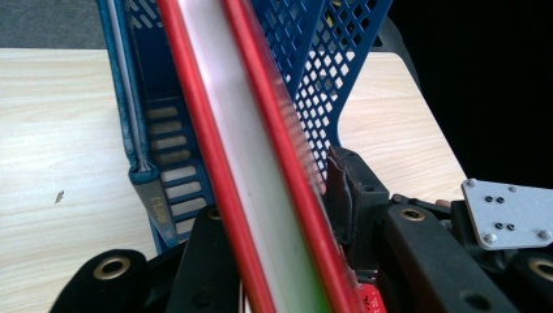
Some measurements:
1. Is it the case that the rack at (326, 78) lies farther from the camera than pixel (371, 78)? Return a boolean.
false
